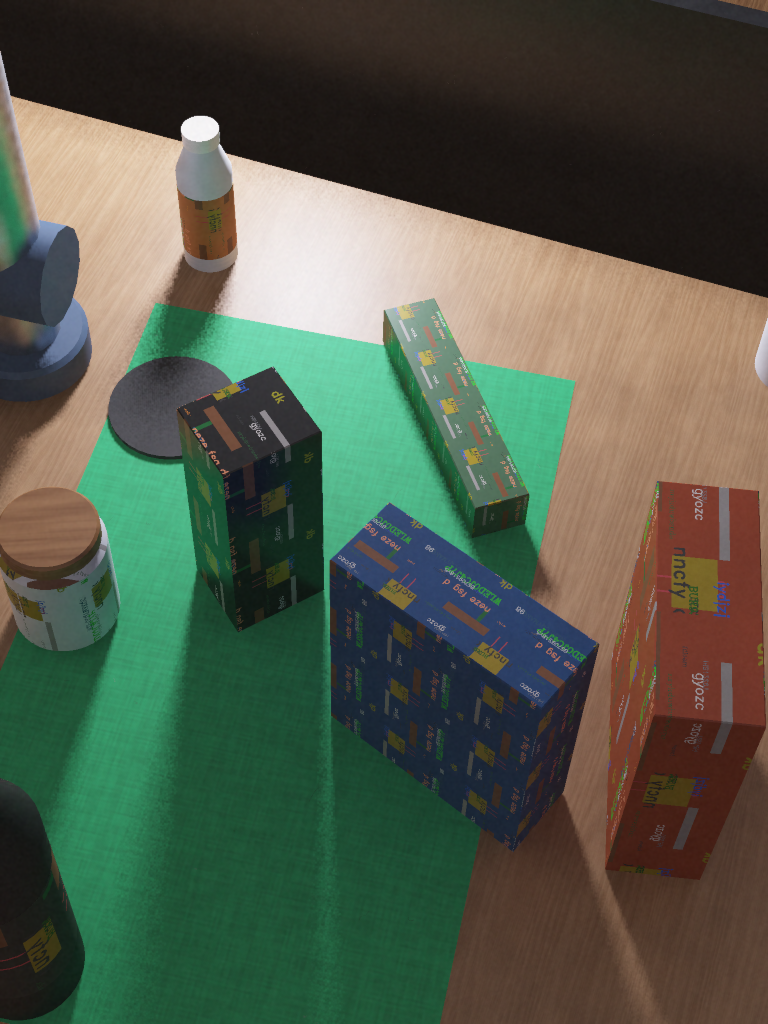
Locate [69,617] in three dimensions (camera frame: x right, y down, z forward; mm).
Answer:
(-219, 73, 1151)

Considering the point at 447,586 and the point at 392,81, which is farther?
the point at 392,81

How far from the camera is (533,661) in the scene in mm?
967

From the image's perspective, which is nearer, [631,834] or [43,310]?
[631,834]

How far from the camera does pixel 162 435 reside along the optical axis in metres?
1.304

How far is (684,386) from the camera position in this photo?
1.350 meters

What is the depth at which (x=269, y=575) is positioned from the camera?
46.02 inches

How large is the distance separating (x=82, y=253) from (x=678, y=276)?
51.3 centimetres

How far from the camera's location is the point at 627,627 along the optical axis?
3.649ft

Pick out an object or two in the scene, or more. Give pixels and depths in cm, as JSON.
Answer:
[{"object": "box", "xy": [254, 496], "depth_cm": 108.6}, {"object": "coaster", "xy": [157, 401], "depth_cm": 132.4}]

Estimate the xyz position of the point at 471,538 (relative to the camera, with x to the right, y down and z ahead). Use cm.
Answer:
(6.6, 2.0, 125.7)

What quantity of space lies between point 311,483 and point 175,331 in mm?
318

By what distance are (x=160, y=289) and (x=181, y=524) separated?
0.807 feet

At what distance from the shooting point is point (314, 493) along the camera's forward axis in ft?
3.683

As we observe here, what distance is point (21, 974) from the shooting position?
0.977m

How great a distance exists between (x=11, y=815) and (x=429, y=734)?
0.977 ft

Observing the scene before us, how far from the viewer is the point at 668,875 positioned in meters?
1.098

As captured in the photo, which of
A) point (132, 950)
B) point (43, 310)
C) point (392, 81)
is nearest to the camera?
point (132, 950)
